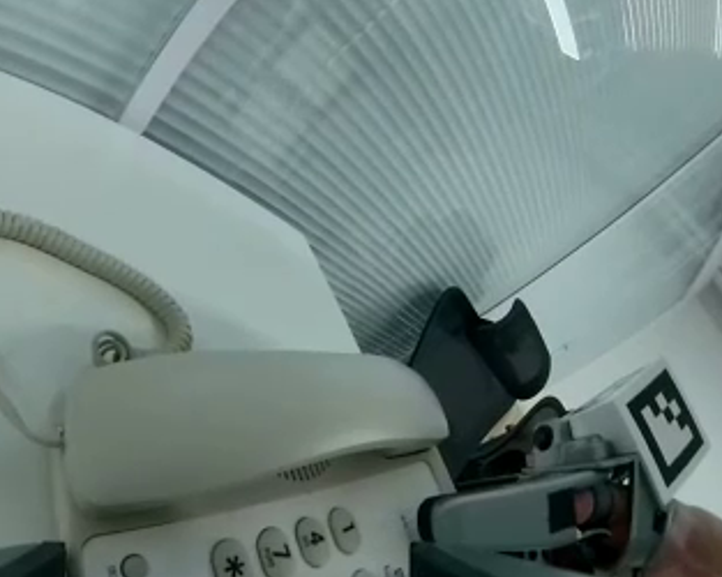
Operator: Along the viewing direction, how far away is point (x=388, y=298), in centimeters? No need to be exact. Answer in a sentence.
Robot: Looking through the camera, point (x=388, y=298) is about 90 centimeters away.
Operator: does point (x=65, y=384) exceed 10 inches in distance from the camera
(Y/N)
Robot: N
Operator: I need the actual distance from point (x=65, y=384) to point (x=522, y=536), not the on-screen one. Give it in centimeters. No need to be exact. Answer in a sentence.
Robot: Between point (x=65, y=384) and point (x=522, y=536), the distance is 23 centimeters.
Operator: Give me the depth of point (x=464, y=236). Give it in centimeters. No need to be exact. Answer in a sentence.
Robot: Point (x=464, y=236) lies at roughly 84 centimeters from the camera.
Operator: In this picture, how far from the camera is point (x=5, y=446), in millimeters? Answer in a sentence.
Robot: Point (x=5, y=446) appears at a camera distance of 76 millimeters.
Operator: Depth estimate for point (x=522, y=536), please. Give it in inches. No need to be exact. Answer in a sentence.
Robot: The distance between the lens and point (x=522, y=536) is 6 inches.
